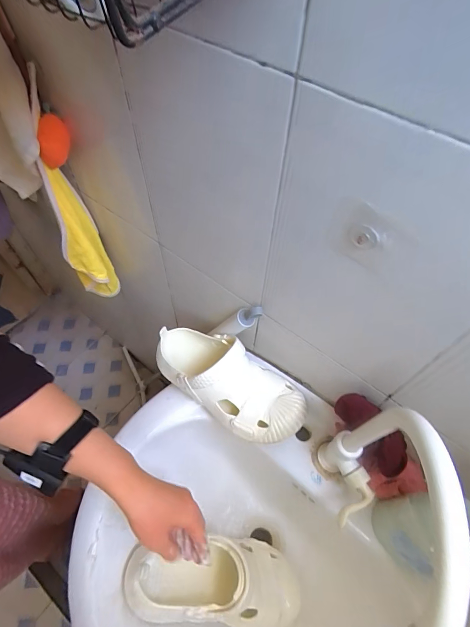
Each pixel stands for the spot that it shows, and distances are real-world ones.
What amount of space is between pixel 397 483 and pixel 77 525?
0.43 meters

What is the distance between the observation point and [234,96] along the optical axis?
0.980 ft

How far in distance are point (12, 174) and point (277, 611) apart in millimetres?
737

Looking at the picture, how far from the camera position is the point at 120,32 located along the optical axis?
0.414ft

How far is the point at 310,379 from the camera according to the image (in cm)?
54.3

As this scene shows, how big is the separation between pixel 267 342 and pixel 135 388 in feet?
2.77

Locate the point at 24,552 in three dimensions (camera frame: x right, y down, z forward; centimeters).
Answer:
(-40.3, 45.8, 66.5)

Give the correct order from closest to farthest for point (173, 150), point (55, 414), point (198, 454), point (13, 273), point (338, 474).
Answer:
1. point (55, 414)
2. point (173, 150)
3. point (338, 474)
4. point (198, 454)
5. point (13, 273)

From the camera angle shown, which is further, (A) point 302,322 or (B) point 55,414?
(A) point 302,322

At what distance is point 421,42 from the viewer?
0.826 ft

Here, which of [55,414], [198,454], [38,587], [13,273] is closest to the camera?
[55,414]

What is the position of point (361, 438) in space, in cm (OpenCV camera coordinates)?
(14.9, 14.8, 41.2)

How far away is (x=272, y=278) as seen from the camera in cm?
43.3

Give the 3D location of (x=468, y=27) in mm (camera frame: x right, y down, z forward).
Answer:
(170, -207, 252)

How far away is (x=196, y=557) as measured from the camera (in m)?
0.44

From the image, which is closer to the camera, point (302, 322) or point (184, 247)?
point (302, 322)

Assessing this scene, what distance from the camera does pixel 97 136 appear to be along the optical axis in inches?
20.34

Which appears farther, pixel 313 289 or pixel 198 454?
pixel 198 454

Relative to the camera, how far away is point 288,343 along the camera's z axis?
50.0 centimetres

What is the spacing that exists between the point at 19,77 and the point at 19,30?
0.06m

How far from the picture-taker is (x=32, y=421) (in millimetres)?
350

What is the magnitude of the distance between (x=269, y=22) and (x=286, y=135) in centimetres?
10.1

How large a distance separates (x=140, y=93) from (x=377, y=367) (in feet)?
1.35
